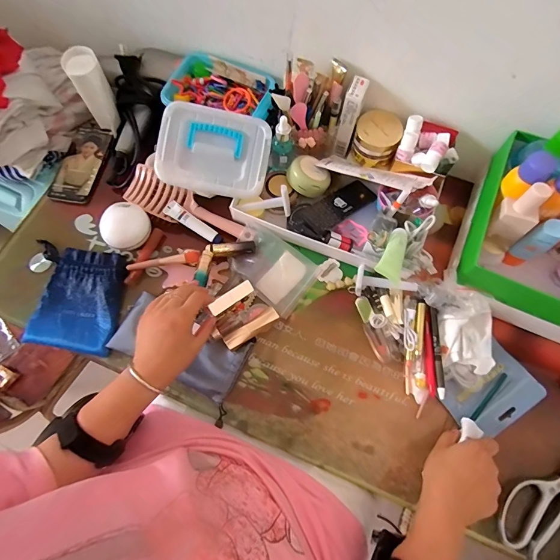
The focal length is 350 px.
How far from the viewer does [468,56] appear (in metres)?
0.498

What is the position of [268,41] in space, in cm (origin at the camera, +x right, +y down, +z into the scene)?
(-1.8, -37.3, 54.5)

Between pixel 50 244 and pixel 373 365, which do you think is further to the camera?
pixel 50 244

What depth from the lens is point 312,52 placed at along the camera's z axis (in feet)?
1.745

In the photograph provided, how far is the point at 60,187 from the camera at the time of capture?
1.960 feet

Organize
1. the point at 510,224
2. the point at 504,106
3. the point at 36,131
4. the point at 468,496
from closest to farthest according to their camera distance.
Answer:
the point at 468,496, the point at 510,224, the point at 504,106, the point at 36,131

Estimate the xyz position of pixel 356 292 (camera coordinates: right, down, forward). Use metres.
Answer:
(0.117, 0.019, 0.534)

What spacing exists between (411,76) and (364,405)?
489 mm

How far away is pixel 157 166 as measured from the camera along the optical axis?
1.765 ft

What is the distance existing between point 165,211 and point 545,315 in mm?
568

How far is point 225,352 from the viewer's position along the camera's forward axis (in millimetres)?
508

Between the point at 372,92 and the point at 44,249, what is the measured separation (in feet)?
1.930

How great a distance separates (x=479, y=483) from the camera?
385 millimetres

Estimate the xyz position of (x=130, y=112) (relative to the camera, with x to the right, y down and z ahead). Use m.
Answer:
(-0.252, -0.282, 0.590)

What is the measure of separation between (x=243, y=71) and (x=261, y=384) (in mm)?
503

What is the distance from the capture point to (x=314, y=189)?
1.845 ft

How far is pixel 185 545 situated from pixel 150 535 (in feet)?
0.104

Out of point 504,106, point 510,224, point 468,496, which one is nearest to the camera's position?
point 468,496

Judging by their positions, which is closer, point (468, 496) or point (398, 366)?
point (468, 496)

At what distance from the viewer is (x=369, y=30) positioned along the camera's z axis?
1.563 ft

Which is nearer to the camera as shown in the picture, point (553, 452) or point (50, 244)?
point (553, 452)

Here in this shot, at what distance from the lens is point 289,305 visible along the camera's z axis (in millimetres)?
536

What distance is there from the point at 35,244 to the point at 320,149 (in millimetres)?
503
